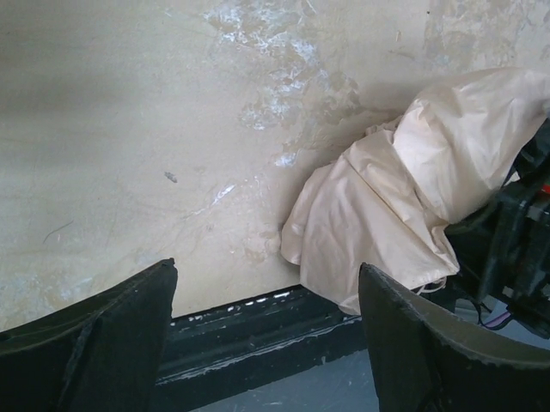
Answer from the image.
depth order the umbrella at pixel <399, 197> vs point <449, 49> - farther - Point <449, 49>
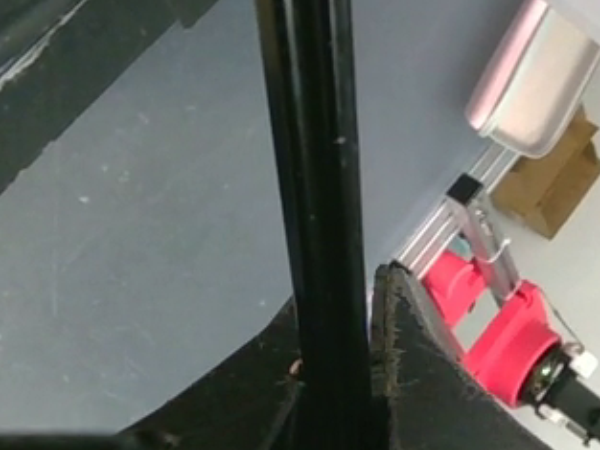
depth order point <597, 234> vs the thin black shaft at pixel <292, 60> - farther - Point <597, 234>
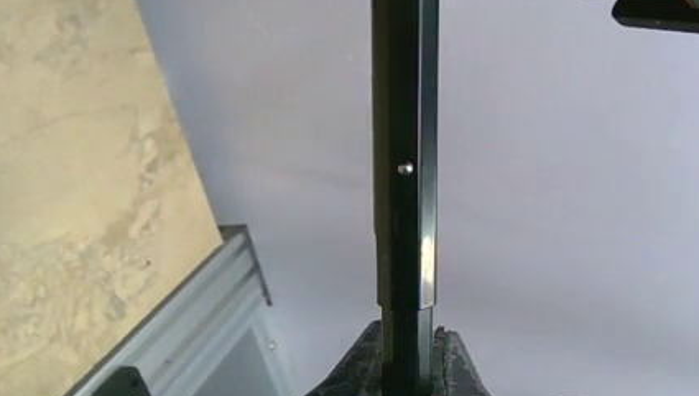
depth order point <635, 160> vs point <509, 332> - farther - Point <509, 332>
